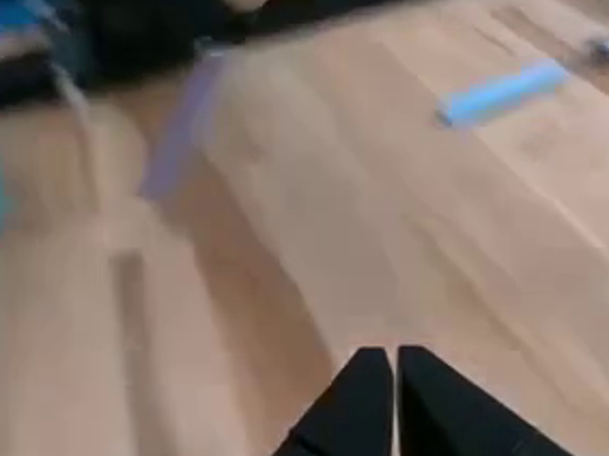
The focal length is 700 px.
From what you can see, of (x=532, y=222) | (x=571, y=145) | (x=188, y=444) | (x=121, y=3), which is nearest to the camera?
(x=188, y=444)

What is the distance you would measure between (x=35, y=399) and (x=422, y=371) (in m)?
0.259

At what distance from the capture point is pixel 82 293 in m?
0.358

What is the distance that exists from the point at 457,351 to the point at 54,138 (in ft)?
1.104

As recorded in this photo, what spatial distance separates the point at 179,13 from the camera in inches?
21.25

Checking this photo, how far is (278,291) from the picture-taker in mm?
337

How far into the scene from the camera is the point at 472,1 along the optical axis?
22.52 inches

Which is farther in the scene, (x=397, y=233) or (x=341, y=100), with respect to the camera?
(x=341, y=100)

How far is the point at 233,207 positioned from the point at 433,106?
14.9 centimetres

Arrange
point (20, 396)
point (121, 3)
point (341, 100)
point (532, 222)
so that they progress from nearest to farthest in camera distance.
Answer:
point (20, 396) → point (532, 222) → point (341, 100) → point (121, 3)

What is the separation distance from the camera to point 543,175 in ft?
1.233

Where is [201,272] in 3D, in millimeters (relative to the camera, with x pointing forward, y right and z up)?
(357, -52, -23)

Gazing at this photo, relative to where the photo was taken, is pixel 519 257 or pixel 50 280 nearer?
pixel 519 257

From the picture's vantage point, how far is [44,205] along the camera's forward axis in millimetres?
431

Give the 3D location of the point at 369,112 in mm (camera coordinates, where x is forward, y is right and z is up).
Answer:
(458, 43, 75)

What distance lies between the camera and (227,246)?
1.215 ft

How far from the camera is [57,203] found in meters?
0.431

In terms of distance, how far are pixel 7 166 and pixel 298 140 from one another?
0.650 ft

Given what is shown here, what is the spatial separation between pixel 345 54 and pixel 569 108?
17.8cm

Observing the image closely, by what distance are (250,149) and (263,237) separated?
91 millimetres

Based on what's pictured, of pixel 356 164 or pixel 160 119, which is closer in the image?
pixel 356 164

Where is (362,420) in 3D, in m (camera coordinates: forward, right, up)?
(0.076, 0.006, -0.021)

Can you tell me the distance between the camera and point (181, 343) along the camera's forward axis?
319mm
